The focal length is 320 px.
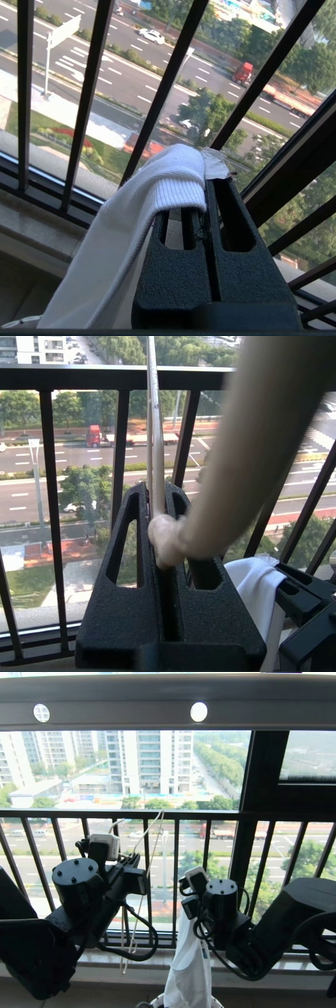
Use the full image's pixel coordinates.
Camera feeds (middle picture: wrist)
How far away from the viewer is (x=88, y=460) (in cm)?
53.3

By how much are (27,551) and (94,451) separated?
252mm

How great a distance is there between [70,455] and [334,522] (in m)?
0.716

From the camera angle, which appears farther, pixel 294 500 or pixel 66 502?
pixel 294 500

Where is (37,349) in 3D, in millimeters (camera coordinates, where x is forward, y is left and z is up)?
(442, 188, 224)

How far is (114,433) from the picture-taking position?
516 millimetres

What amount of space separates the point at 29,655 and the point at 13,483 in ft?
1.501

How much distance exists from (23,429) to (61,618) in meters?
0.449

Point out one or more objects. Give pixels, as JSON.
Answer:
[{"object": "thin cream hanger", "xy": [154, 424]}]

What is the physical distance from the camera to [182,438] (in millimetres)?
556

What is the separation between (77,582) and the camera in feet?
2.288

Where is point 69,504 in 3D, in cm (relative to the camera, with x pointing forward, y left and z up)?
(56.7, 17.9, 0.0)

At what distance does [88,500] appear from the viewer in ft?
1.896

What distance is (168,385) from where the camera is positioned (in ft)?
1.613

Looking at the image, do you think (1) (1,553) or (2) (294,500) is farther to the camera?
(2) (294,500)

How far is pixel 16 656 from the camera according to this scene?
2.345 ft

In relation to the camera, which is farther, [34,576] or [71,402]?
[34,576]

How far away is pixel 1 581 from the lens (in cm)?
59.4
